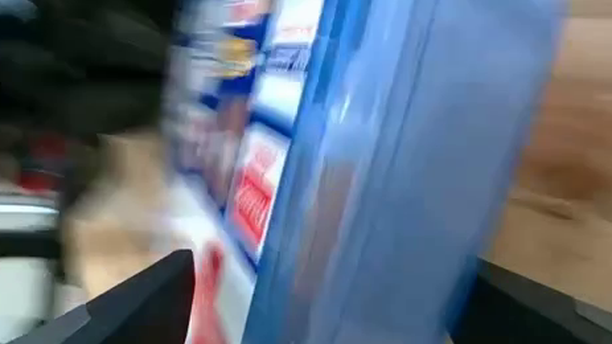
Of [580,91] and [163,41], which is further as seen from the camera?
[163,41]

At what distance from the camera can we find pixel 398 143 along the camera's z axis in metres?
0.074

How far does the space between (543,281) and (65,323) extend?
10.5cm

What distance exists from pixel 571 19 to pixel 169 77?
0.164 meters

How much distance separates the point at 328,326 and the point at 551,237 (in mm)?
63

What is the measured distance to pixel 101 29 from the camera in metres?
0.195

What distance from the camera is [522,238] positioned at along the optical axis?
0.366 feet

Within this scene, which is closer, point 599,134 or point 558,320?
point 558,320

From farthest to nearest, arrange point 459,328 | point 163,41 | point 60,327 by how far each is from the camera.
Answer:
point 163,41 > point 459,328 > point 60,327

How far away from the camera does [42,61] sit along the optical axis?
0.196 metres

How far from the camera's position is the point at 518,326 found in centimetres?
7.6

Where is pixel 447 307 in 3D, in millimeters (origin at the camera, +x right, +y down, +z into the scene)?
(29, 28, 87)

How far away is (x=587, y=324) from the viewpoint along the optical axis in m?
0.067

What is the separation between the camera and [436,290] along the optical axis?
3.35 inches

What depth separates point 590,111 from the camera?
0.103m

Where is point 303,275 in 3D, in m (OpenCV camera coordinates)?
(-0.001, 0.020, 0.079)

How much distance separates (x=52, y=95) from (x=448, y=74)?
0.197 meters

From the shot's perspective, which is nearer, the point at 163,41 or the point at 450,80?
the point at 450,80

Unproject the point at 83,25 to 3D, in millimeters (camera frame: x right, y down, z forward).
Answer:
(-102, -67, 193)

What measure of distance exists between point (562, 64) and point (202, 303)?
4.36 inches

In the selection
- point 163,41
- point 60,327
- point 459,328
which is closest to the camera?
point 60,327

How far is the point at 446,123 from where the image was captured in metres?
0.076

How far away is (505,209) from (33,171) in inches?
8.74
